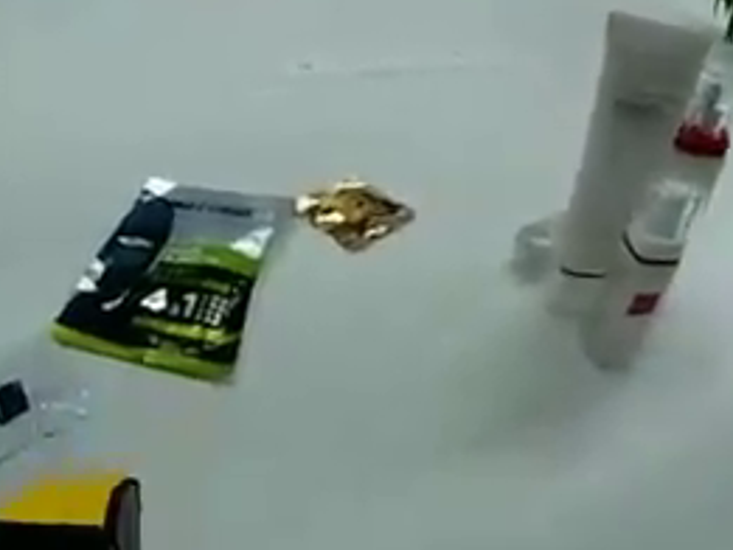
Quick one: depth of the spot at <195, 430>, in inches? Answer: It's roughly 11.2 inches from the lens.
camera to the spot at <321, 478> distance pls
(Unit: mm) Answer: Somewhere near 271 millimetres.
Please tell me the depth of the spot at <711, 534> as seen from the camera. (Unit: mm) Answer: Its depth is about 243 millimetres.
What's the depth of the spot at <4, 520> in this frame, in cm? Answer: About 8.4 centimetres from the camera.
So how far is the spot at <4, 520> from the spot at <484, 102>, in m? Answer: I get 0.575 metres.
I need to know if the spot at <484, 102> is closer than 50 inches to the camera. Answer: yes
